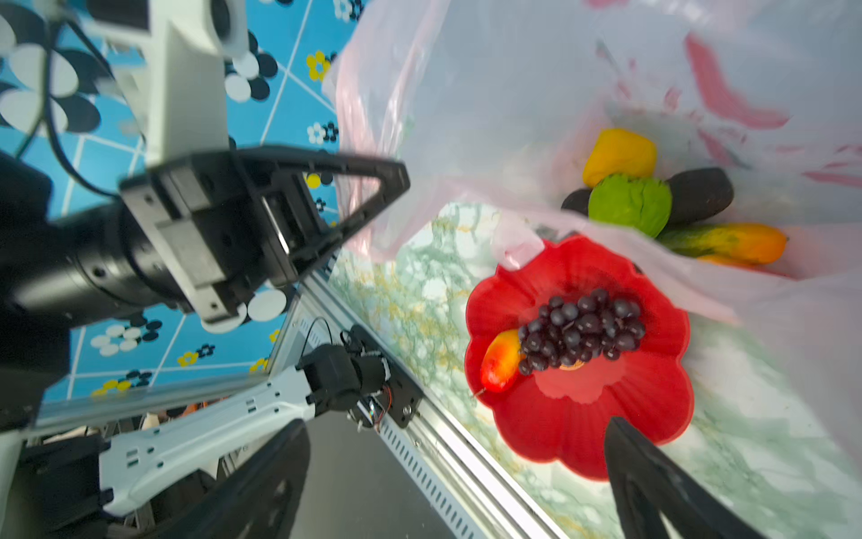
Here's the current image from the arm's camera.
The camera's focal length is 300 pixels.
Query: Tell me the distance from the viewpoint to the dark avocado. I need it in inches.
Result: 11.4
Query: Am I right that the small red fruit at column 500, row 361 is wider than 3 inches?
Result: No.
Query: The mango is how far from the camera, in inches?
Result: 10.8
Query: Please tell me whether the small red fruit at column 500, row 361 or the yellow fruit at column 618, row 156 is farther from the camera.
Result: small red fruit
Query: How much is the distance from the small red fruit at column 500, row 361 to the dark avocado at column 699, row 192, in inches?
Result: 10.4
